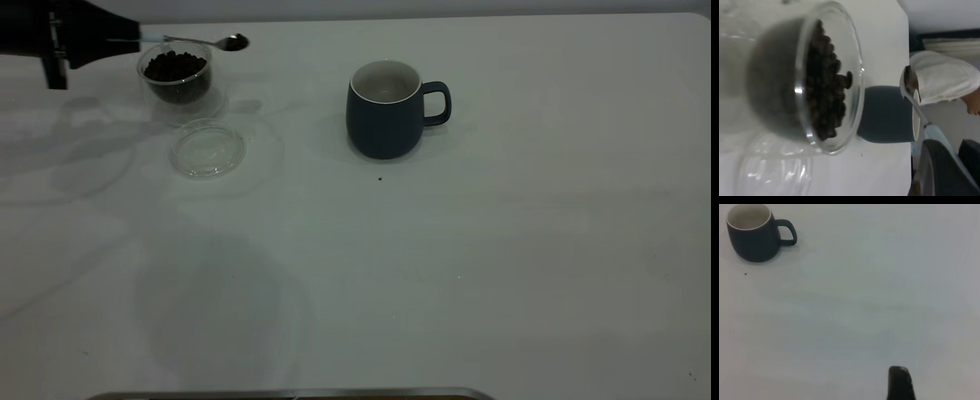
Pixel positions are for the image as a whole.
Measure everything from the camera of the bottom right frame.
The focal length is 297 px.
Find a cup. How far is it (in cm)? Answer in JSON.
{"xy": [755, 232], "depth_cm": 53.8}
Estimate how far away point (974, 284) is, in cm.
59.6
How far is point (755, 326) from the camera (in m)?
0.533
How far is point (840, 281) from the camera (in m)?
0.591
